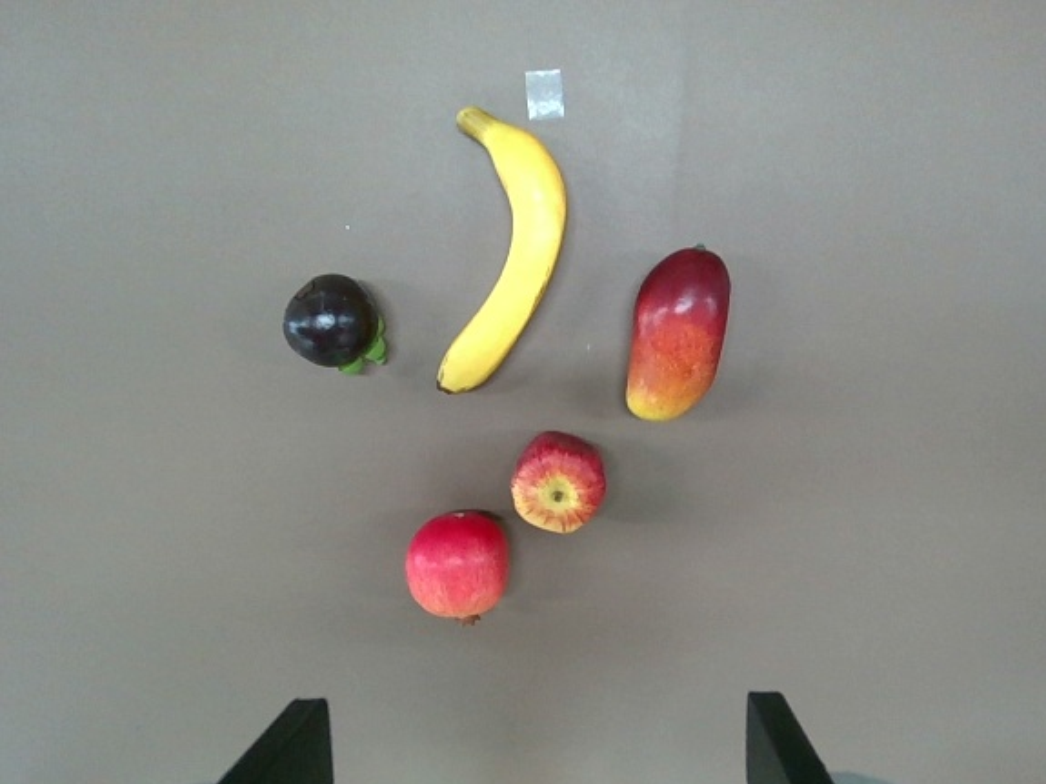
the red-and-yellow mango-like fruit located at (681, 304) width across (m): 0.059
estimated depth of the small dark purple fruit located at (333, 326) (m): 0.463
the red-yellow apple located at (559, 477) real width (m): 0.063
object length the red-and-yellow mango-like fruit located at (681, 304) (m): 0.116
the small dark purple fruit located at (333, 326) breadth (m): 0.063
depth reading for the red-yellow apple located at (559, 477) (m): 0.482
